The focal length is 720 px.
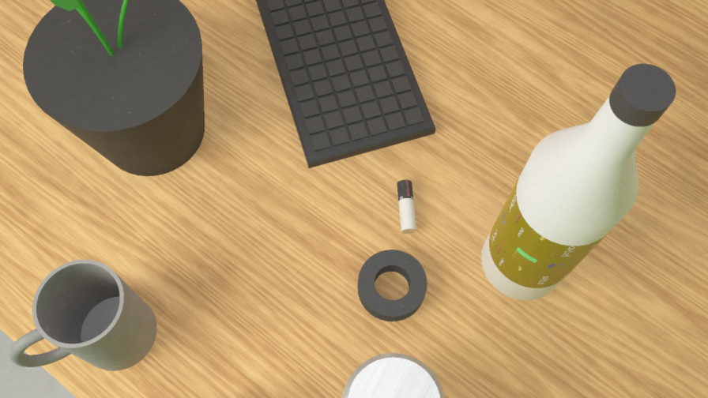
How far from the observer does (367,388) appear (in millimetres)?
509

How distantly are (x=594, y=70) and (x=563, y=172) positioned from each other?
32.7 cm

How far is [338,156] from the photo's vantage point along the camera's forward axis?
692 millimetres

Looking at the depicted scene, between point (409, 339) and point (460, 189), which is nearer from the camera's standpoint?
point (409, 339)

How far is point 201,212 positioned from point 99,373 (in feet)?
0.550

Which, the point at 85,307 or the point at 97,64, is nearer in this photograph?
the point at 97,64

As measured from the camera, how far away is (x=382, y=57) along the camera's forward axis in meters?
0.730

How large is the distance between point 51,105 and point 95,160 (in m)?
0.133

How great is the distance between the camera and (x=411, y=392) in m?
0.508

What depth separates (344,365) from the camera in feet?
2.047

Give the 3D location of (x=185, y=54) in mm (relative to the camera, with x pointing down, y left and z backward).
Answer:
(-119, 139, -591)

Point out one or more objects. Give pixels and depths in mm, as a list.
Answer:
- mug (84, 315): 631 mm
- battery (406, 207): 667 mm
- bottle (574, 189): 458 mm

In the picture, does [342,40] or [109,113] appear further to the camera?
[342,40]

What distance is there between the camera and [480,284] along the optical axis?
653mm

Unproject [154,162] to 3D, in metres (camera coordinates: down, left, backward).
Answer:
(-0.034, 0.183, -0.655)

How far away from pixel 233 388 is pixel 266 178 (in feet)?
0.652

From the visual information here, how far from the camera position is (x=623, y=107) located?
0.387m

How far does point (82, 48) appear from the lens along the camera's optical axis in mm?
593
